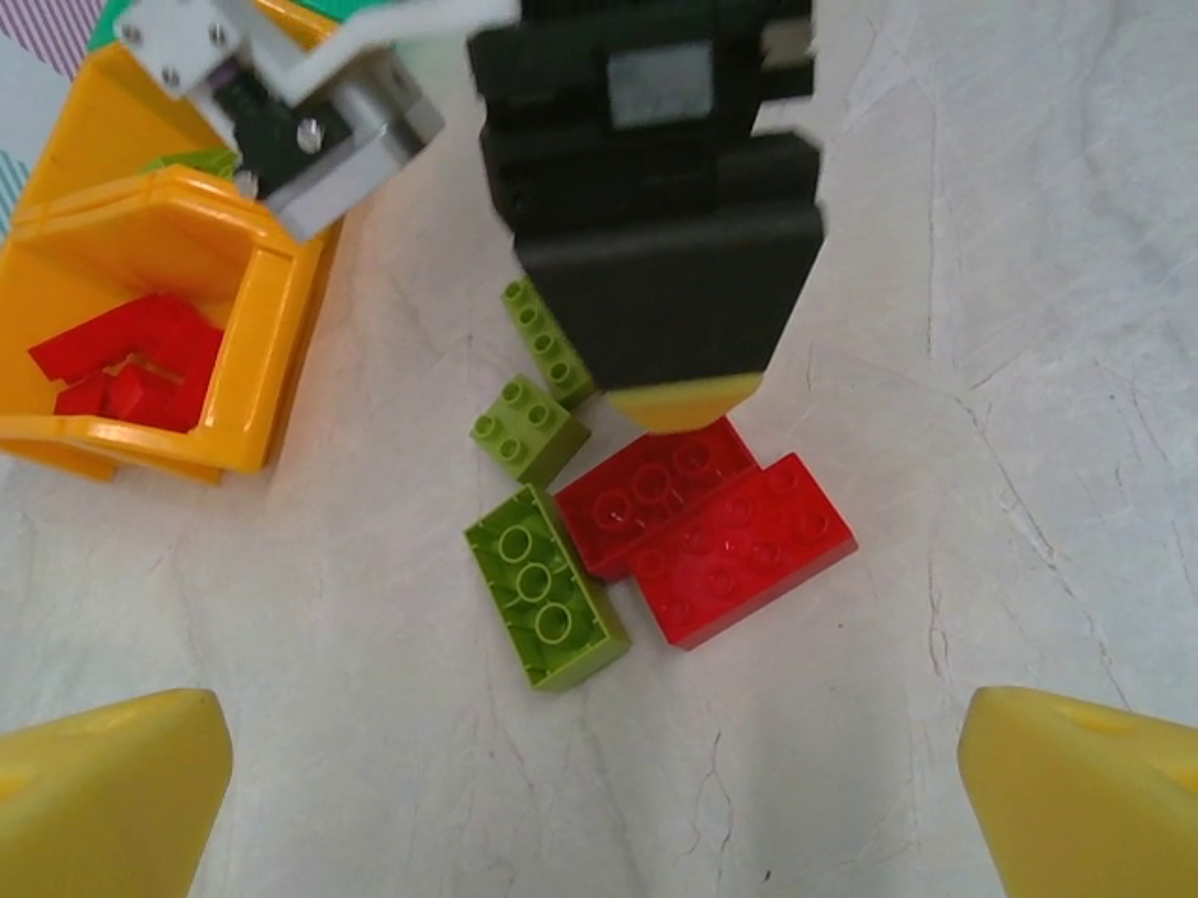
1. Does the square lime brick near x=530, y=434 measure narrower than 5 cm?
Yes
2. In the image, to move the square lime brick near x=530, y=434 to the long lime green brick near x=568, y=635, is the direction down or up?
Down
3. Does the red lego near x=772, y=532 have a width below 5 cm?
Yes
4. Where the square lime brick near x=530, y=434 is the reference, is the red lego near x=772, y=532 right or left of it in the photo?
Right
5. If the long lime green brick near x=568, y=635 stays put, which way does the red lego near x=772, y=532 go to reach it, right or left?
Left
